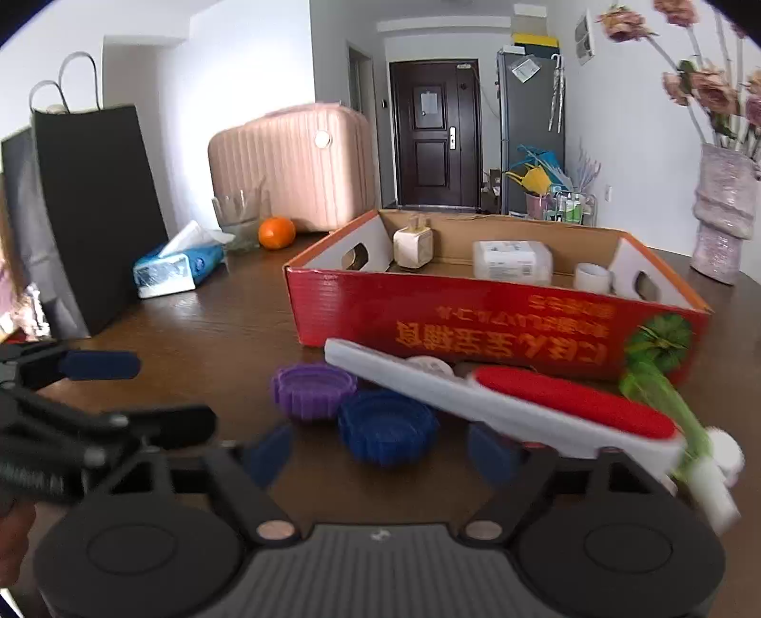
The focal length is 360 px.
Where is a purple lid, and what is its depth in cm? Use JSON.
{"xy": [314, 390], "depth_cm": 20.9}
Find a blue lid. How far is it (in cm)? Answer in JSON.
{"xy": [388, 430], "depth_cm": 17.9}
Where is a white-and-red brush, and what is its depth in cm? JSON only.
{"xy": [500, 404], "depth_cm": 17.1}
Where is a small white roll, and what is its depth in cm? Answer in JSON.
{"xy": [592, 278], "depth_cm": 33.6}
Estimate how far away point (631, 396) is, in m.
0.191
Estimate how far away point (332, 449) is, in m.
0.198
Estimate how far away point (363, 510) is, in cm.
16.2
